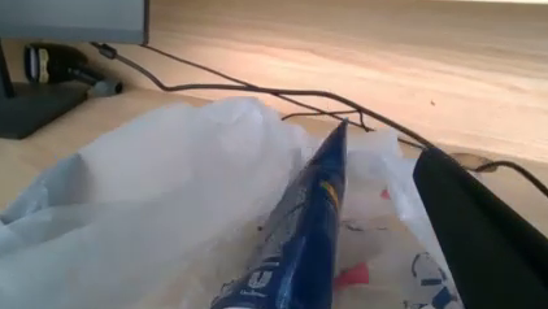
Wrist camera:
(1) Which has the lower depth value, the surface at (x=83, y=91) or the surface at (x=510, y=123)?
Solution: The surface at (x=510, y=123).
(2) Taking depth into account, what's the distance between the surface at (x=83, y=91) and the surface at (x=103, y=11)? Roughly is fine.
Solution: 18 cm.
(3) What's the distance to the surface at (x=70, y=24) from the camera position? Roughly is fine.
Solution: 49 cm.
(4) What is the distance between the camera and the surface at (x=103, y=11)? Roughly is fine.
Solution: 49 cm.
